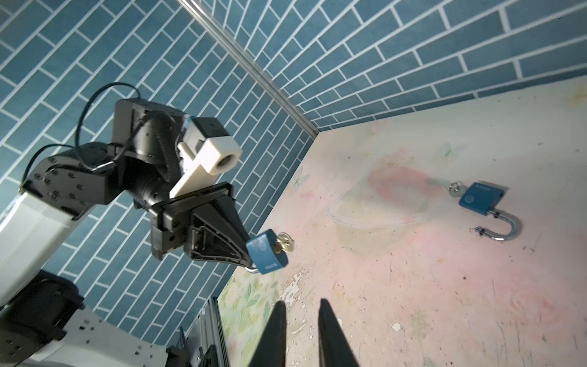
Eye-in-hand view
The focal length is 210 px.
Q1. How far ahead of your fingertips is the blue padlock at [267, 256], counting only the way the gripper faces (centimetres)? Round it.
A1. It's 8 centimetres.

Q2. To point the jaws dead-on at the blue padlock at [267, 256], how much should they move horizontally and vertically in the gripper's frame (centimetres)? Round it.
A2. You'd move 3 centimetres left and 5 centimetres down.

